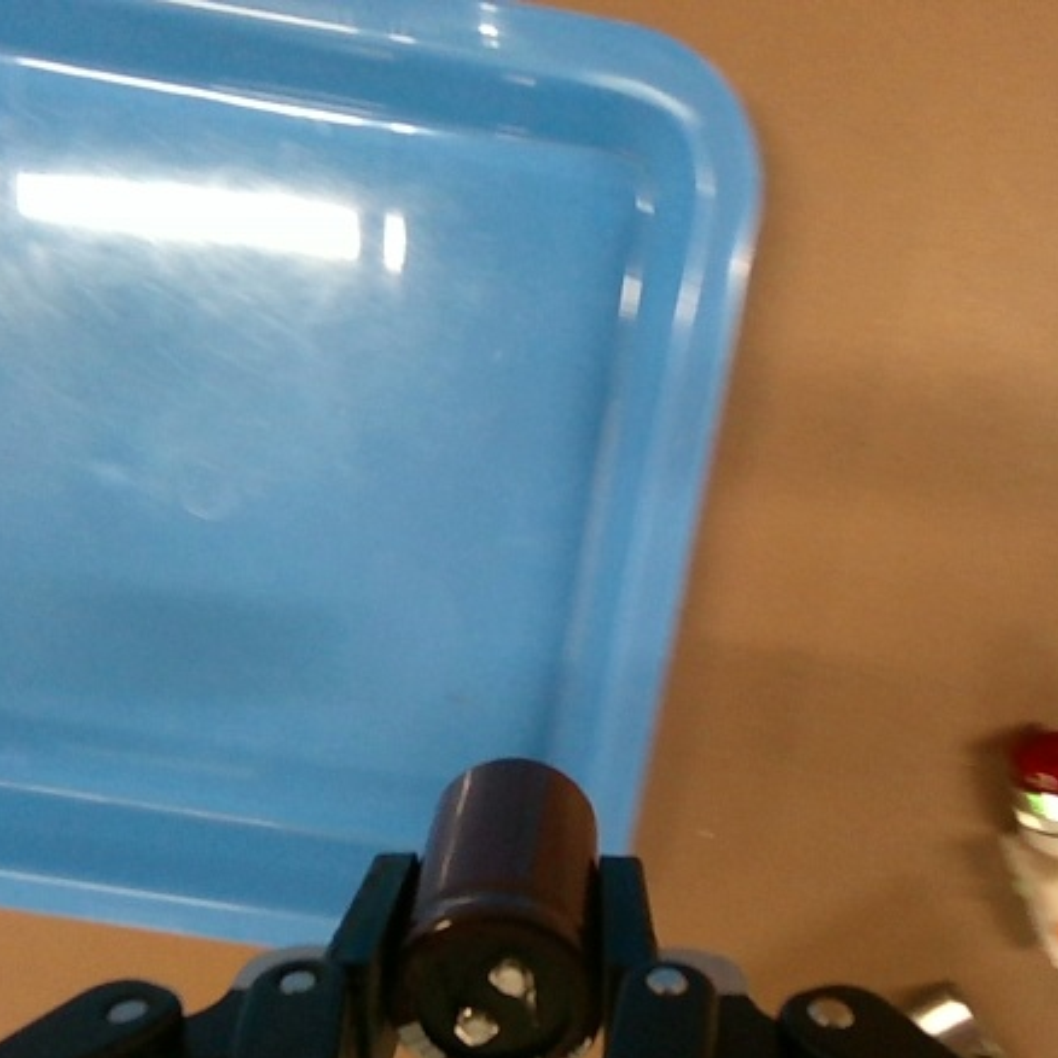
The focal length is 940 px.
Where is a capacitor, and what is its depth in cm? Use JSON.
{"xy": [493, 1003], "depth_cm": 12.8}
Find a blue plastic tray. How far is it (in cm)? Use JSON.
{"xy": [257, 356], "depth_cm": 26.5}
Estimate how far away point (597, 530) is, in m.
0.277
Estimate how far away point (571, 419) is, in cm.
27.0
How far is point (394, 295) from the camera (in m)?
0.260
